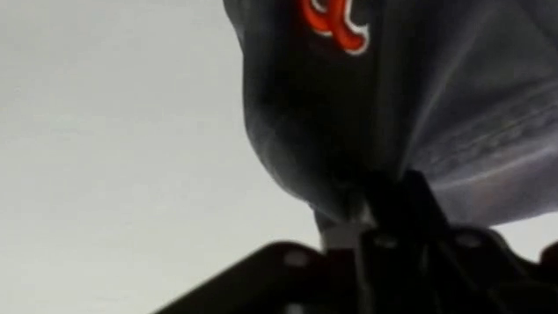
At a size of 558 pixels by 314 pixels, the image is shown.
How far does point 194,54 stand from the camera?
687 mm

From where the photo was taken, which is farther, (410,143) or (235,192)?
(235,192)

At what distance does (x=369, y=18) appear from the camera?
160 millimetres

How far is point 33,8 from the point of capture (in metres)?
0.627

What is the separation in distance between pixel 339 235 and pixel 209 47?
56.1 cm

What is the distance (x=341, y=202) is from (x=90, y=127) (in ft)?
1.633

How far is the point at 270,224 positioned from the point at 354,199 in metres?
0.517

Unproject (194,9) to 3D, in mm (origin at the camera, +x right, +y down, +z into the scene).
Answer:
(-91, -160, 700)

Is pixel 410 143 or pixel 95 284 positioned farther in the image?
pixel 95 284

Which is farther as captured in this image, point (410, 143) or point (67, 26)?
point (67, 26)

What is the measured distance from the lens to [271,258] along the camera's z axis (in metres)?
0.119

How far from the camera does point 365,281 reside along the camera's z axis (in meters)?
0.109

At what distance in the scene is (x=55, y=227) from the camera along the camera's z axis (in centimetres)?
58.3

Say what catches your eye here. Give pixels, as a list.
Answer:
- charcoal-gray cloth baseball cap (468, 25)

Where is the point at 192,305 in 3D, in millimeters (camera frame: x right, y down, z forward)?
(-14, 24, 106)

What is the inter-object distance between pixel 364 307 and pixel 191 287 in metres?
0.536

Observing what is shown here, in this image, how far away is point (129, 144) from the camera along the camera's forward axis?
631 mm

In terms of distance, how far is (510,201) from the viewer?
180 mm
